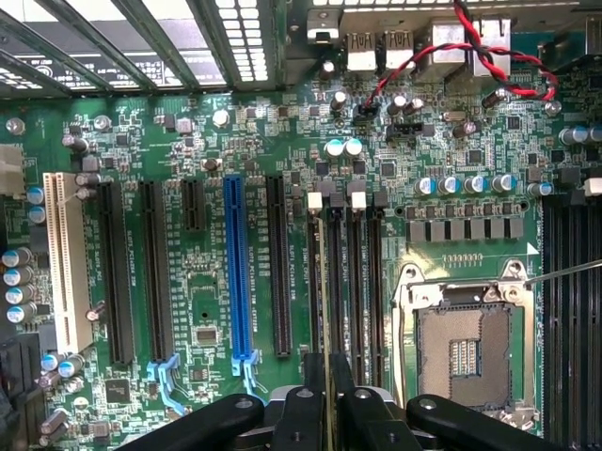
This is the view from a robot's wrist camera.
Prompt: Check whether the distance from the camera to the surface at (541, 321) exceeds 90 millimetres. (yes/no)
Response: Yes.

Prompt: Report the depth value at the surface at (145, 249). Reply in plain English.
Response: In this image, the depth of the surface at (145, 249) is roughly 186 millimetres.

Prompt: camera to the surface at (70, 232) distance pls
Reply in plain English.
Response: Looking through the camera, the surface at (70, 232) is about 174 millimetres away.

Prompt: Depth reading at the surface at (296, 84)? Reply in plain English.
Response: Relative to the camera, the surface at (296, 84) sits at a depth of 186 millimetres.

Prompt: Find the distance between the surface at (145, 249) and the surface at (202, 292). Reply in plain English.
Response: distance from the surface at (145, 249) to the surface at (202, 292) is roughly 36 millimetres

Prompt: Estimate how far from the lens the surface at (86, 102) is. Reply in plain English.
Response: The estimated depth of the surface at (86, 102) from the camera is 182 millimetres.

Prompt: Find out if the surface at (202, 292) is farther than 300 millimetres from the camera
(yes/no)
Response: No.

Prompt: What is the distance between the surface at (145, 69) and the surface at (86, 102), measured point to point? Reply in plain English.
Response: The 3D distance between the surface at (145, 69) and the surface at (86, 102) comes to 34 millimetres.

